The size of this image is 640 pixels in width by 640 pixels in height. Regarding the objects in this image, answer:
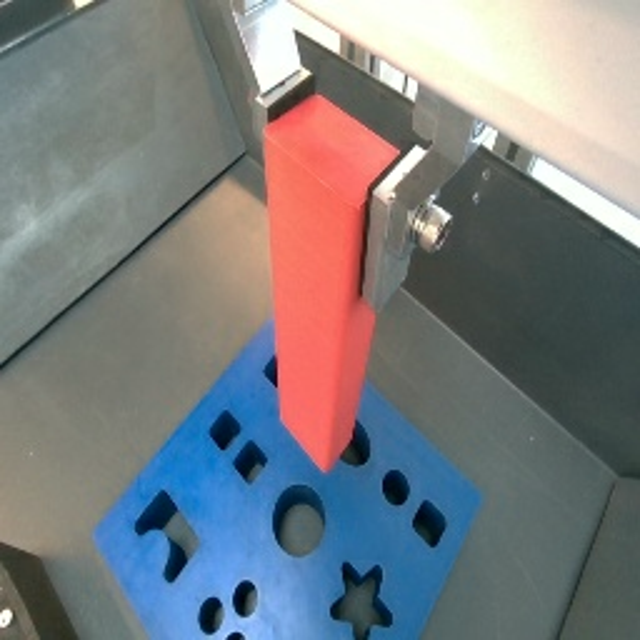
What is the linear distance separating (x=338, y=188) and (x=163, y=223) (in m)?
0.466

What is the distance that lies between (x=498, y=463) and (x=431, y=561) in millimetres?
128

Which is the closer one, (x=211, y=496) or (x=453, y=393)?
(x=211, y=496)

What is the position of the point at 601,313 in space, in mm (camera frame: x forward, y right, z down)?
(325, 243, -4)

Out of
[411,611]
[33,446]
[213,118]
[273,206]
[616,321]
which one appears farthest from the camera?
[213,118]

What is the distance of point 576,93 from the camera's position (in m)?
0.063

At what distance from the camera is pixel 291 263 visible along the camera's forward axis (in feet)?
0.484

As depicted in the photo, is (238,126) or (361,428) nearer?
(361,428)

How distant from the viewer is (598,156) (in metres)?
0.064

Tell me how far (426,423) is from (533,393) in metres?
0.117

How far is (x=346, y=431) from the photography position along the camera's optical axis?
21.3cm

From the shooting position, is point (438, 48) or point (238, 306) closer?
point (438, 48)

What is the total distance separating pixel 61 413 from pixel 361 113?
0.397 metres

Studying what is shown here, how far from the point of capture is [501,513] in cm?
36.4

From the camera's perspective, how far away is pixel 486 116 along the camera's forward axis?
0.244ft

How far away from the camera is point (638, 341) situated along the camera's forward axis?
31.2 cm

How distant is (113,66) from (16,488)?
0.381 meters

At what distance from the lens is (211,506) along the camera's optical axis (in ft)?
1.054

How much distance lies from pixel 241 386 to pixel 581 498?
0.333m

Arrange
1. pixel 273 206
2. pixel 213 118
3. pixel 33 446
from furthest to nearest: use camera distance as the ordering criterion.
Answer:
pixel 213 118, pixel 33 446, pixel 273 206

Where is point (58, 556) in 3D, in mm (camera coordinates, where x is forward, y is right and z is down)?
(352, -232, 162)

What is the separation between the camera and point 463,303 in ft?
1.391

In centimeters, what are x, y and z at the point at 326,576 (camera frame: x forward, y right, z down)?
(29.9, 1.0, 14.8)
